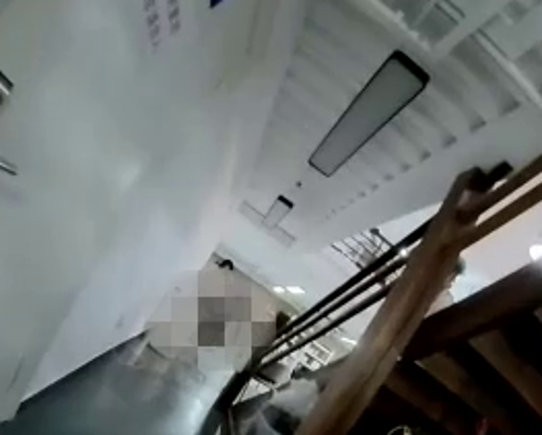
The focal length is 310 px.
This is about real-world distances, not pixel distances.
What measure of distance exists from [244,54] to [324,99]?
3.165ft

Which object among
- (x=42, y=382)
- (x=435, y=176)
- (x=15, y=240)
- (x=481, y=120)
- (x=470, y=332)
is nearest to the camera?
(x=15, y=240)

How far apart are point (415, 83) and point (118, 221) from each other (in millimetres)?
1369

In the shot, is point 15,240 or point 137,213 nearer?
point 15,240

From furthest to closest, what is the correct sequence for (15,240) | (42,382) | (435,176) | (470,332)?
(435,176)
(42,382)
(470,332)
(15,240)

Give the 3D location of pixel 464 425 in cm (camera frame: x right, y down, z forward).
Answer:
(109.3, 106.6, 126.0)

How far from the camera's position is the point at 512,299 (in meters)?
0.889

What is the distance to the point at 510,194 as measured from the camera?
1.219m

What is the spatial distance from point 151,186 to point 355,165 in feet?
5.719

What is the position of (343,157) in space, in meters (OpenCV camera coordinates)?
(0.456, -0.393, 2.028)

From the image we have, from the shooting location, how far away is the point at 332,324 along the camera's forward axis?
1.876m

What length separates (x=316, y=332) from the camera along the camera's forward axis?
6.660ft

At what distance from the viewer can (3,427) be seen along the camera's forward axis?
86.9 centimetres

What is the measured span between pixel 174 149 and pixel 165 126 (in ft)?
0.679

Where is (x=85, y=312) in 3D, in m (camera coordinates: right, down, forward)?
(-0.950, 0.433, 1.381)

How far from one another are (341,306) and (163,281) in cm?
178.7

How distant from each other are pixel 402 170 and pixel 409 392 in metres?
1.561

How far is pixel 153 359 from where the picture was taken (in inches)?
119.27

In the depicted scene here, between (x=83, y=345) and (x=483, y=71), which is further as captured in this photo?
(x=83, y=345)

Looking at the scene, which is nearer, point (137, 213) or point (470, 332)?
point (470, 332)

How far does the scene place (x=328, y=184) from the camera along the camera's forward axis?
309.5 centimetres

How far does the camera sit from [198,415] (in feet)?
7.702

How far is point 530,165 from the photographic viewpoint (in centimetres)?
115.5
